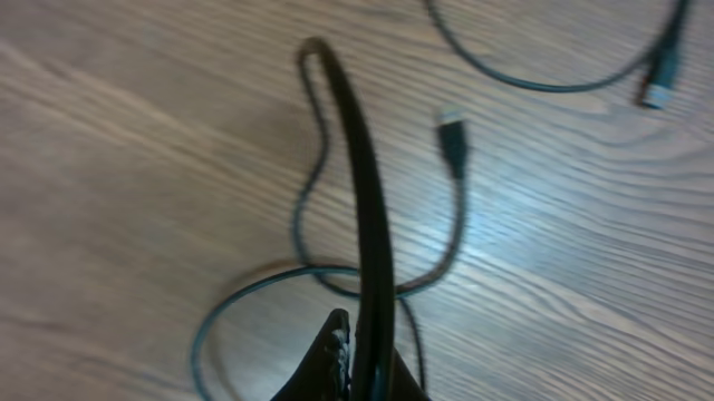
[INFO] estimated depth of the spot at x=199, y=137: 25 cm
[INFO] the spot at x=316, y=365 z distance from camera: 6 cm
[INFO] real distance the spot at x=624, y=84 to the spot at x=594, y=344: 17 cm
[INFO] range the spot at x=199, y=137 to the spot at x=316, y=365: 22 cm
